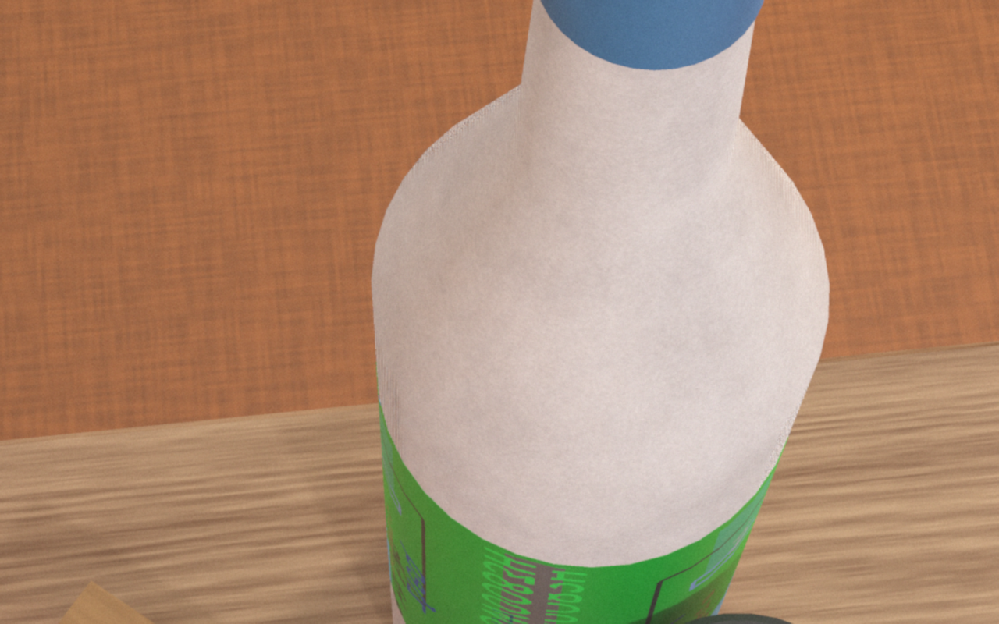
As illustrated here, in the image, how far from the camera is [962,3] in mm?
1650

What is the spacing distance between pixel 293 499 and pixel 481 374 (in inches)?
8.38

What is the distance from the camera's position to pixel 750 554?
0.562 m

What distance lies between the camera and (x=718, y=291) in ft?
1.138

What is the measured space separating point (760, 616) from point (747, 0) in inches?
7.20

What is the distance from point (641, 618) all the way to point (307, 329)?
1110 millimetres

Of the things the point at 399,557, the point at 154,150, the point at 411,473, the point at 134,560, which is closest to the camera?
the point at 411,473

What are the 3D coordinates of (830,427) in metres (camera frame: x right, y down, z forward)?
(0.082, 0.029, 0.576)

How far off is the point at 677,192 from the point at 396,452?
107 mm

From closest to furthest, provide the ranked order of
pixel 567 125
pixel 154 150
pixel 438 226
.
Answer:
pixel 567 125 < pixel 438 226 < pixel 154 150

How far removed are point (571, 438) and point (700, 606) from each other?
0.109 m

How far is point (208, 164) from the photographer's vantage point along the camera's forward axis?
5.198 feet

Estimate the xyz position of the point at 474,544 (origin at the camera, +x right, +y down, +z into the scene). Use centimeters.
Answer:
(-0.4, 4.1, 41.1)

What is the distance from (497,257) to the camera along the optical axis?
34.6 cm

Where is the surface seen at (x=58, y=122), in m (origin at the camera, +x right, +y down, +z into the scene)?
(-0.302, -0.130, 1.594)

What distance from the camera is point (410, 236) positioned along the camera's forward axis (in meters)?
0.371

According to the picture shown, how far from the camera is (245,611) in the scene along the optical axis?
55.3cm

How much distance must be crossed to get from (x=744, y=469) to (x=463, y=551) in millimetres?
61

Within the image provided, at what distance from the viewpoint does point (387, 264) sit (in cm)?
37.9

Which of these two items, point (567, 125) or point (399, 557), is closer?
point (567, 125)

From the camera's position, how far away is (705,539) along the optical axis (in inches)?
16.06

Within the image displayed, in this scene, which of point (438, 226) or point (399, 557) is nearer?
point (438, 226)
